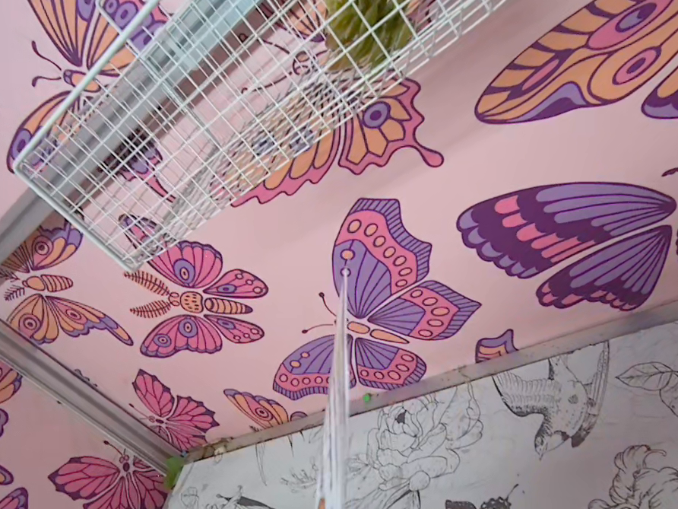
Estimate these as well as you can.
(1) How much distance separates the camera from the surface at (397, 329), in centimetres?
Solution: Around 56 centimetres.
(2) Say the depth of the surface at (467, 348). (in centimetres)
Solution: Somewhere near 55 centimetres.
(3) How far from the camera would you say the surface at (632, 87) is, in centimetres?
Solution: Looks like 37 centimetres.
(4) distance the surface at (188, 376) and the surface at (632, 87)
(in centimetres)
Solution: Somewhere around 60 centimetres.
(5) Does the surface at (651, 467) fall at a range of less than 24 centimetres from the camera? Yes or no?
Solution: No
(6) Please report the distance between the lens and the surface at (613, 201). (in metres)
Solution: It's roughly 0.42 metres from the lens.
